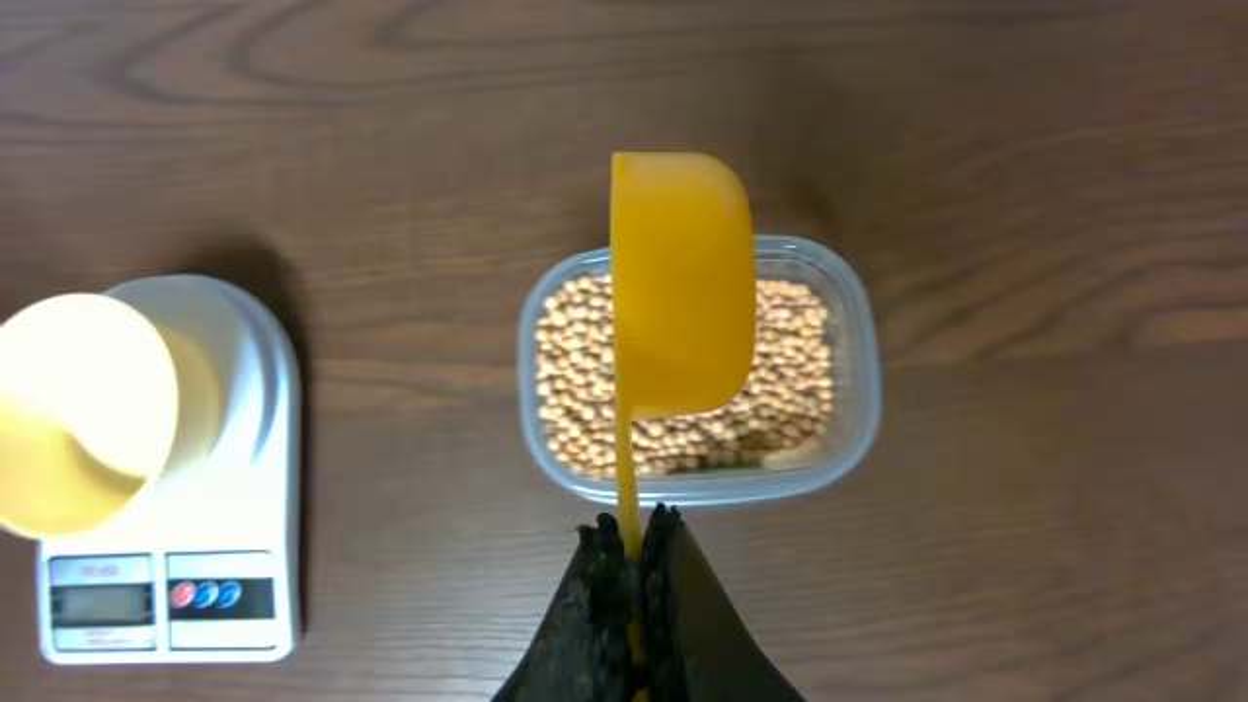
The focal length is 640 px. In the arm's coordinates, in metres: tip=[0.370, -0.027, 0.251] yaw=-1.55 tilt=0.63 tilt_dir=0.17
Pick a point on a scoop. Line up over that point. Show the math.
Scoop: pixel (683, 227)
Spot straight below the gripper: (664, 509)
Offset right in the image ≈ 0.010 m
Offset up in the image ≈ 0.058 m
Image right, in the arm's axes = (cos(yaw), sin(yaw)) = (cos(-1.55), sin(-1.55)) = (0.021, -1.000)
Image up, in the arm's axes = (-sin(yaw), cos(yaw)) = (1.000, 0.021)
Move = offset right · image right + offset up · image up = 0.010 · (0.021, -1.000) + 0.058 · (1.000, 0.021) = (0.058, -0.009) m
Target = tip + move = (0.370, -0.027) + (0.058, -0.009) = (0.428, -0.036) m
Distance to move = √(0.058² + (-0.009)²) = 0.059 m
Already lined up (within 0.02 m)? 0.059 ≥ 0.02, so no
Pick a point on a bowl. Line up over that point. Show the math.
Bowl: pixel (800, 262)
Spot straight below the gripper: (664, 509)
Offset right in the image ≈ 0.062 m
Offset up in the image ≈ 0.113 m
Image right, in the arm's axes = (cos(yaw), sin(yaw)) = (cos(-1.55), sin(-1.55)) = (0.021, -1.000)
Image up, in the arm's axes = (-sin(yaw), cos(yaw)) = (1.000, 0.021)
Move = offset right · image right + offset up · image up = 0.062 · (0.021, -1.000) + 0.113 · (1.000, 0.021) = (0.114, -0.060) m
Target = tip + move = (0.370, -0.027) + (0.114, -0.060) = (0.484, -0.087) m
Distance to move = √(0.114² + (-0.060)²) = 0.129 m
Already lined up (within 0.02 m)? 0.129 ≥ 0.02, so no
